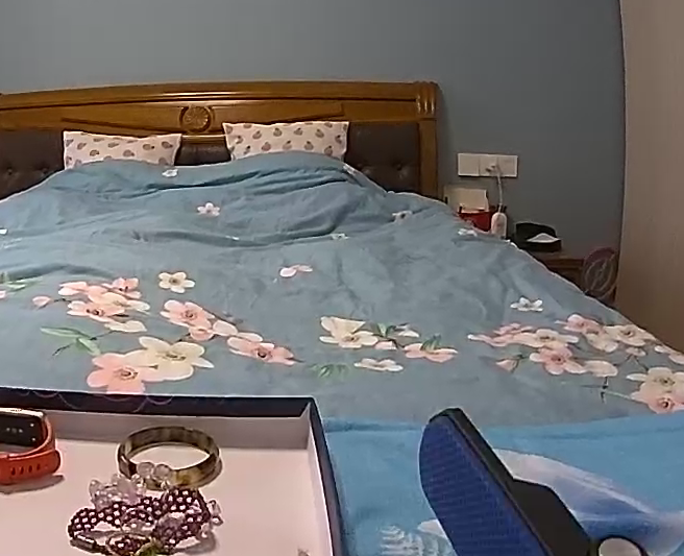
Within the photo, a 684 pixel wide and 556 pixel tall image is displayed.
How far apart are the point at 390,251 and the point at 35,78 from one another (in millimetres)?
1733

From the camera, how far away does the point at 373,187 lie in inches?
83.92

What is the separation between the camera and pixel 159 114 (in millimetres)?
2259

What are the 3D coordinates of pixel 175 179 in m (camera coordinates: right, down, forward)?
(-0.539, -0.321, 2.027)

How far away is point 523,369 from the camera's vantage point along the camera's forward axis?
0.785 m

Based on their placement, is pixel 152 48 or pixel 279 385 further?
pixel 152 48

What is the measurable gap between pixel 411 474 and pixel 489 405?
31.8 cm

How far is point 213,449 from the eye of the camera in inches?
14.84

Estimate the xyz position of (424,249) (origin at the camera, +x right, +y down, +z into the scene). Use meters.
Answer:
(0.190, -0.061, 1.449)

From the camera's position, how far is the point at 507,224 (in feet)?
8.330

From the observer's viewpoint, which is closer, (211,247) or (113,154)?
(211,247)

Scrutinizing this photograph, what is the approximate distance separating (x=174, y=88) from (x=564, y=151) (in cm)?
159.0

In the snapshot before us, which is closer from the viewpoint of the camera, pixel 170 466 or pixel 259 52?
pixel 170 466

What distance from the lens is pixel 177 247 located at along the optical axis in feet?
4.313

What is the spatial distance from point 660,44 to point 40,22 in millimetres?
2466

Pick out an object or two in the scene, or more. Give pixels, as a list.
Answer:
- brown-green bangle (171,453)
- orange watch (6,444)

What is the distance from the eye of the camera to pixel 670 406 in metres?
0.666

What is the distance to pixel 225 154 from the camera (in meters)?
2.224
